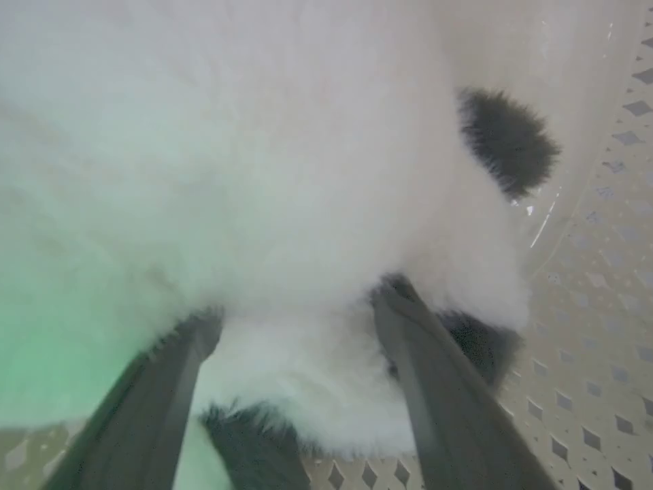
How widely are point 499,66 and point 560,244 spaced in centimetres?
9.1

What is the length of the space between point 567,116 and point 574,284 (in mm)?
77

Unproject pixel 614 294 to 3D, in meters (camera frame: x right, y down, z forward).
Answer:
(0.124, 0.021, 0.148)

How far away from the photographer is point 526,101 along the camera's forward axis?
148 millimetres

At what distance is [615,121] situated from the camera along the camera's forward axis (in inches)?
5.62

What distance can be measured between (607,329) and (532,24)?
13.2 cm

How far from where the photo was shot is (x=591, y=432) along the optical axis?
0.132 metres

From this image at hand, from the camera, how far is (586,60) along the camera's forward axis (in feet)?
0.460

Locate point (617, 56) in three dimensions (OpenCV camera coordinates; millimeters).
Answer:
(118, -77, 134)

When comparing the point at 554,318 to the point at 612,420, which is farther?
the point at 554,318

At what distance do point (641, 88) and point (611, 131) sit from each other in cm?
1.9

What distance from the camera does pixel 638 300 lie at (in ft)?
0.457

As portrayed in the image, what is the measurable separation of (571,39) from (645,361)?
13.3 centimetres

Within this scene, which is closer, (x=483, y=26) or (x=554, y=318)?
(x=483, y=26)

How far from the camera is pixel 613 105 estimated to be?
14.1 centimetres

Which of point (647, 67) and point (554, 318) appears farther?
point (554, 318)

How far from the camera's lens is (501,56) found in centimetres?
14.0

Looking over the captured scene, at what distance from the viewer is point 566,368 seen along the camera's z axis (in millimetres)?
150

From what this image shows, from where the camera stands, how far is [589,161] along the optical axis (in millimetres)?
155

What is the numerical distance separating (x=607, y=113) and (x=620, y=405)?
0.119 meters

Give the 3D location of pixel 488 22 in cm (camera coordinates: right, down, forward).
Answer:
(6.6, -9.1, 13.5)
